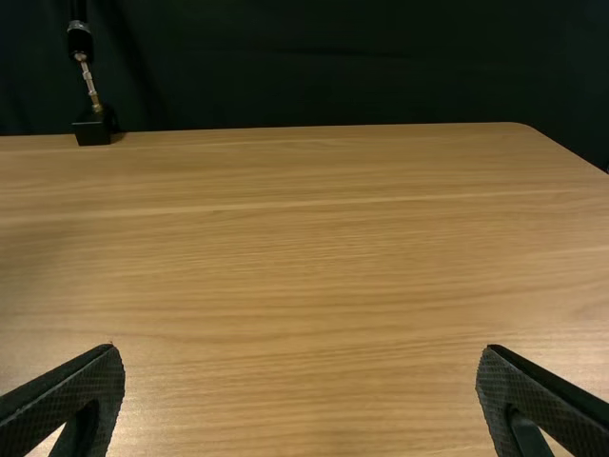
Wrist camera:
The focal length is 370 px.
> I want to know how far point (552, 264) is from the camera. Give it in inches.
about 13.4 inches
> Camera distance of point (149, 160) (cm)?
about 50.4 centimetres
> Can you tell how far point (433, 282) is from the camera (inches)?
about 12.6 inches
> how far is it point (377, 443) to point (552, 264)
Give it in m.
about 0.247 metres
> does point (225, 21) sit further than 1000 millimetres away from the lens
no
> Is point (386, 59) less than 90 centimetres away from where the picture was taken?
yes
